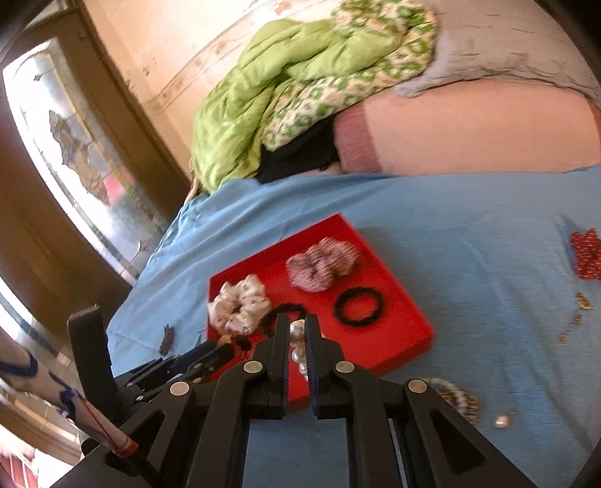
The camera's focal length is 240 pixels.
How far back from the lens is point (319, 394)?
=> 6.3 cm.
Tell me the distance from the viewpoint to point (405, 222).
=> 33.6 cm.
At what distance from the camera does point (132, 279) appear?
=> 84.8 cm.
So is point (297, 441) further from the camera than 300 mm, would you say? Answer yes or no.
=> No.
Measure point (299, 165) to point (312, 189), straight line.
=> 13.0 cm.
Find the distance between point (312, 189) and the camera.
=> 50.8 cm.
